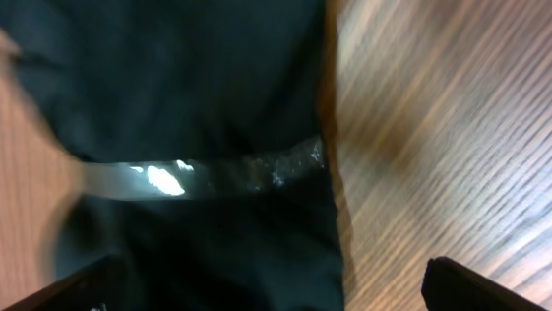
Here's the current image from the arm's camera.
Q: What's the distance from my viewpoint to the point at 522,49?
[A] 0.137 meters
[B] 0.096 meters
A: [B]
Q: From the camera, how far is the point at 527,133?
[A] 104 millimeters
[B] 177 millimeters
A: [A]
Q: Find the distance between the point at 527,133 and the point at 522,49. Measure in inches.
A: 1.1 inches
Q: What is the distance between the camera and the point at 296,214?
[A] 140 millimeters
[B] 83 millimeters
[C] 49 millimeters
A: [A]
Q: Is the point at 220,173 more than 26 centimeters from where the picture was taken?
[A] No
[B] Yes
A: [A]
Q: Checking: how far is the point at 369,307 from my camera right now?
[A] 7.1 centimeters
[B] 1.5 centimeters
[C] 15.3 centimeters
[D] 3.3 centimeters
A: [C]
